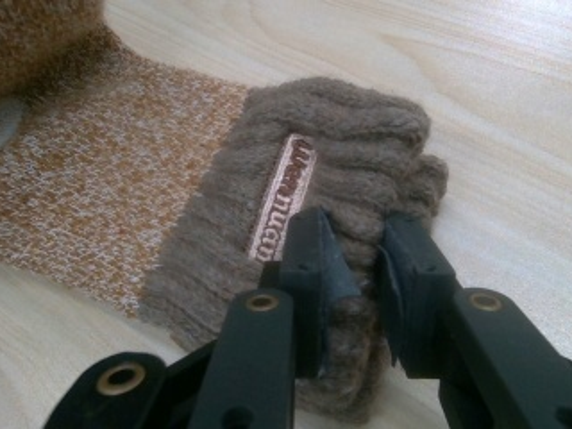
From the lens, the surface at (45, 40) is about 16.8 centimetres away.
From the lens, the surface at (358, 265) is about 8.8 centimetres away.
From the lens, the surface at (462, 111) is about 13.9 centimetres away.
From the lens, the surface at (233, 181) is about 10.9 centimetres away.
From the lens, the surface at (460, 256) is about 12.2 centimetres away.
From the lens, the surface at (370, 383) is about 9.5 centimetres away.
